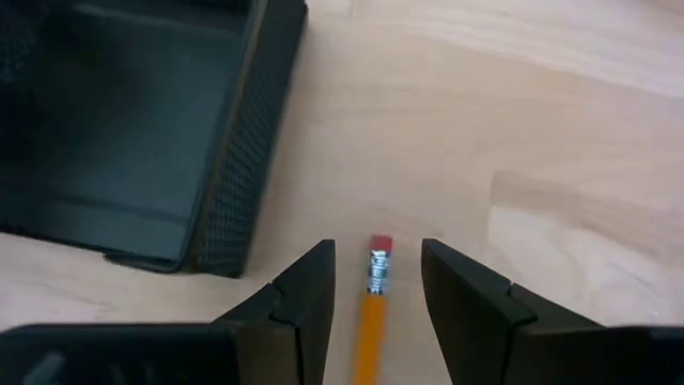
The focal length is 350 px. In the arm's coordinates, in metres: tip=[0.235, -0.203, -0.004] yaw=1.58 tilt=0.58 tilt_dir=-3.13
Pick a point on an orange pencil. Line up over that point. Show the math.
Orange pencil: at (371, 313)
Where the gripper would land: (374, 254)
Offset right in the image: about -0.001 m
Offset up in the image: about -0.020 m
Image right, in the arm's axes = (cos(yaw), sin(yaw)) = (cos(1.58), sin(1.58)) = (-0.009, 1.000)
Image up, in the arm's axes = (-sin(yaw), cos(yaw)) = (-1.000, -0.009)
Move = offset right * image right + offset up * image up = -0.001 * (-0.009, 1.000) + (-0.020) * (-1.000, -0.009) = (0.020, -0.001) m
Goal = tip + move = (0.235, -0.203) + (0.020, -0.001) = (0.255, -0.204) m
Distance to move = sqrt(0.020^2 + (-0.001)^2) = 0.02002 m
Lined up already (within 0.02 m)? 0.02002 >= 0.02, so no
